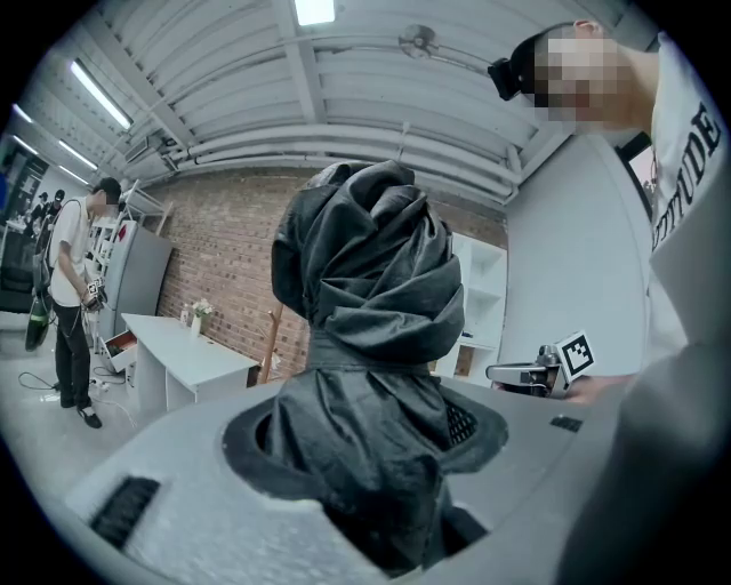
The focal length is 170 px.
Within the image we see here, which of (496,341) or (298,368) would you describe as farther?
(298,368)

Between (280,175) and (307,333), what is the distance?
153.4 centimetres

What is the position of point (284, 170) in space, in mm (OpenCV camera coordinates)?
(-807, -1230, 1419)

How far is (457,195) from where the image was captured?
4.558 ft

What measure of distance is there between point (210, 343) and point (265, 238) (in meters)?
0.992

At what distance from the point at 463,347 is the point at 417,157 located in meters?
1.490

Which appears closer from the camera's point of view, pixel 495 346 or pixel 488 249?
pixel 495 346

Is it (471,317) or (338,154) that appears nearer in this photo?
(471,317)

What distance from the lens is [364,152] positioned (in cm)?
114.7

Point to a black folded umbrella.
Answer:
[371,343]

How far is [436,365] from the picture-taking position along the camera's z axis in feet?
3.523

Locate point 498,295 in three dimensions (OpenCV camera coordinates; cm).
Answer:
(83.7, 1.1, 93.2)

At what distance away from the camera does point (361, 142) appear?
3.681ft

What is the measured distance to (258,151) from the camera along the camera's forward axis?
3.848ft

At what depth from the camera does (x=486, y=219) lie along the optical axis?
1355mm

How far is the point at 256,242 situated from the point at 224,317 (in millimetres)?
689

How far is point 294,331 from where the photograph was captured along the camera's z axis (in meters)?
1.203

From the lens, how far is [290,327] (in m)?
1.207
